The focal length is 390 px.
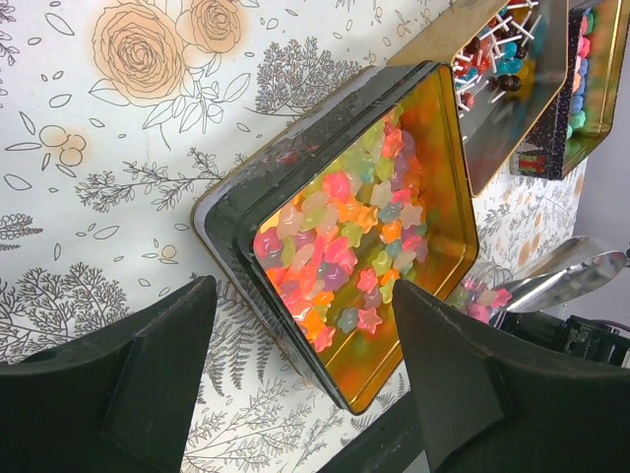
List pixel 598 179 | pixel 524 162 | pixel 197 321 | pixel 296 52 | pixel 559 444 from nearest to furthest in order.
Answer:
pixel 559 444 → pixel 197 321 → pixel 296 52 → pixel 524 162 → pixel 598 179

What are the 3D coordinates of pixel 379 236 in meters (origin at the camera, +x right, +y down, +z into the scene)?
(0.055, -0.002, 0.292)

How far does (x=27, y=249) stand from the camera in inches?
6.16

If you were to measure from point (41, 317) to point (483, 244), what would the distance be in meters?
0.44

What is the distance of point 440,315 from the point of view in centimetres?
10.2

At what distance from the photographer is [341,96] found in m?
0.24

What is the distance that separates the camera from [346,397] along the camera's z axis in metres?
0.27

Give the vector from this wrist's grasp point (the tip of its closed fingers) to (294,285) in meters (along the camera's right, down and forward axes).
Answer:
(-0.006, 0.010, 0.087)

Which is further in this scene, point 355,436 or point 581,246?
point 355,436

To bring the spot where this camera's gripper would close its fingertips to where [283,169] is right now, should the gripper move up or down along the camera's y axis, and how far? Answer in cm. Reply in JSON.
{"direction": "up", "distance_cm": 5.2}

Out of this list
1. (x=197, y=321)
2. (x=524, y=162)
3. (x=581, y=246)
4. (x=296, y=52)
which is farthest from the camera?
(x=524, y=162)

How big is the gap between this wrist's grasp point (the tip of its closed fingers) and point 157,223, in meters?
0.09

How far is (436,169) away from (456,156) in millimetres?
20

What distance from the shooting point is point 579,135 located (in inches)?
20.25

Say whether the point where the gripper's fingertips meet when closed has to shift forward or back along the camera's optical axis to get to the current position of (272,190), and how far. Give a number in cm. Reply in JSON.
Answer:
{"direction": "forward", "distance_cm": 2.7}

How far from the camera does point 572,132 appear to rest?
1.701 feet

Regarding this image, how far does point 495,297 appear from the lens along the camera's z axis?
0.34 metres

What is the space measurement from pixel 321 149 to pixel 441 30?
161 mm

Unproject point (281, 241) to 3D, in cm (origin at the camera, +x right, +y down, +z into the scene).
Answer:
(-1.5, 0.1, 21.9)

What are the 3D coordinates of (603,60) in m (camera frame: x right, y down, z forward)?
(0.367, -0.222, 0.472)

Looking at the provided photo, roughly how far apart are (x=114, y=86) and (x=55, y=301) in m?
0.10

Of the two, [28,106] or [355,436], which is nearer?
[28,106]

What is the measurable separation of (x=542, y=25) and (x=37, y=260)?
43.6 cm

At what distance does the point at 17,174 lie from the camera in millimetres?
148

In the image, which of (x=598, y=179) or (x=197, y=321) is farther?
(x=598, y=179)

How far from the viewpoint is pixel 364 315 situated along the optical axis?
0.989 ft
